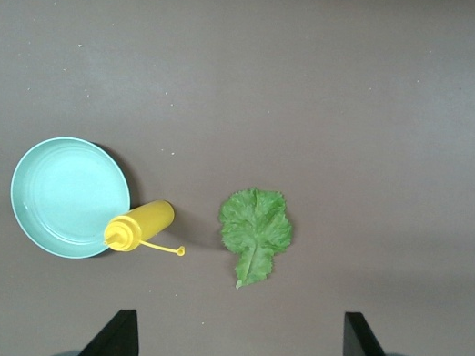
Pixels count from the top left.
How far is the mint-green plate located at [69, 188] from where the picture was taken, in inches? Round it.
23
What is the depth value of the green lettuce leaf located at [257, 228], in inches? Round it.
22
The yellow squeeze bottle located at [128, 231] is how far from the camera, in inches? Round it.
17
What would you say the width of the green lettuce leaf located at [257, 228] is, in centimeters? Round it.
11
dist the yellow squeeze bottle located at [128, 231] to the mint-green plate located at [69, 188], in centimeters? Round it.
22
